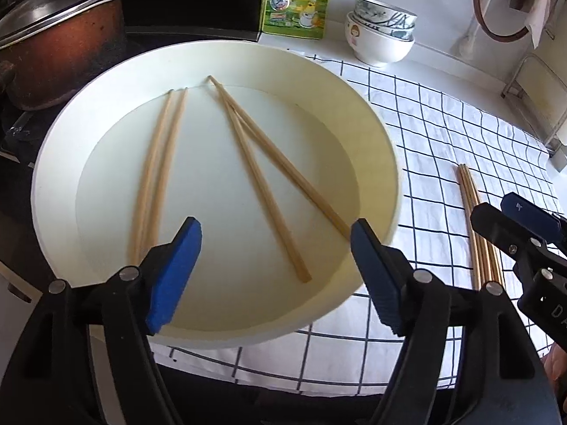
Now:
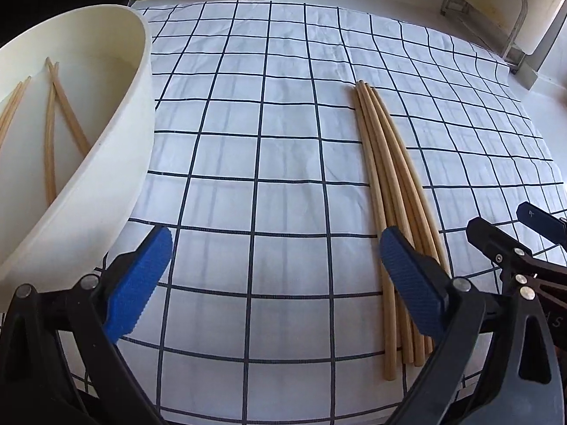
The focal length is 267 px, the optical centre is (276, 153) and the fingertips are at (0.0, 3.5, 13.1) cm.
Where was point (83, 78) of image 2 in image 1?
[267, 113]
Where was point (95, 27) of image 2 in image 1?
[278, 69]
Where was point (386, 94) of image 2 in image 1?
[474, 174]
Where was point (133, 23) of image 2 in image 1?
[328, 81]
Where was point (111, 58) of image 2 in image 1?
[287, 101]
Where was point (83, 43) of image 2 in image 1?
[258, 77]
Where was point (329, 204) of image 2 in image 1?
[451, 247]
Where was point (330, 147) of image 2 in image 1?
[449, 210]
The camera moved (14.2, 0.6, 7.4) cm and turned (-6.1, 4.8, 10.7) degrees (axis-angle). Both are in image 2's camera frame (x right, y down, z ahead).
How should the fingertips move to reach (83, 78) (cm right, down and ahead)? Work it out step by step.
Match in image 1: (267, 113)
Lens distortion: too large to triangulate
Depth ≈ 20.2 cm
Right of the camera ≈ -18.6 cm
Down from the camera ≈ -7.3 cm
From the fingertips = (right, down, depth) − fingertips = (-18.6, -7.3, 20.2) − (0.0, 3.5, 13.1) = (-18.6, -10.8, 7.1) cm
Between the fingers? no
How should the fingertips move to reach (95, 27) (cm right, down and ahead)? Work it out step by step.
Match in image 1: (278, 69)
Lens distortion: too large to triangulate
Depth ≈ 20.0 cm
Right of the camera ≈ -18.1 cm
Down from the camera ≈ -12.6 cm
From the fingertips = (right, down, depth) − fingertips = (-18.1, -12.6, 20.0) − (0.0, 3.5, 13.1) = (-18.1, -16.1, 6.9) cm
Between the fingers? no
